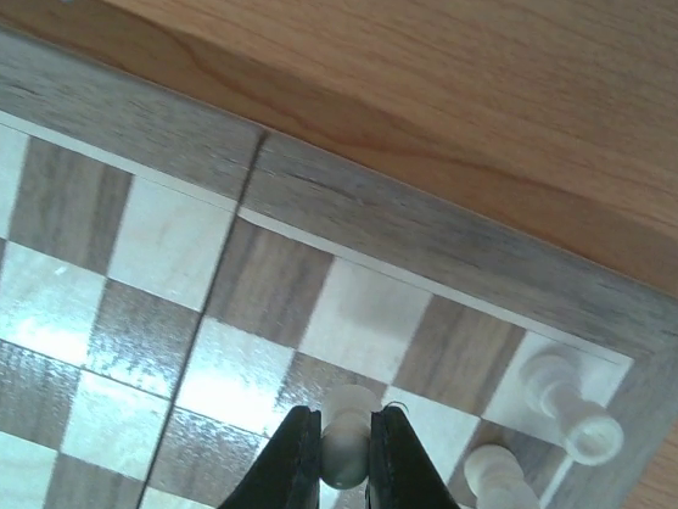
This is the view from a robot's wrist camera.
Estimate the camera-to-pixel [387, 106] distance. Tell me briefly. In this image, the depth of pixel [387, 106] is roughly 14.7cm.
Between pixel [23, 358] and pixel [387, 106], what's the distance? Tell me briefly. Straight-line distance, pixel [23, 358] to pixel [387, 106]: 13.4cm.
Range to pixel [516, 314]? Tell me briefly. The distance between the lens and pixel [516, 314] is 13.4cm.
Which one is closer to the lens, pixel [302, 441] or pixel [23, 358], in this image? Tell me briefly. Of pixel [302, 441] and pixel [23, 358], the one in front from the camera's view is pixel [302, 441].
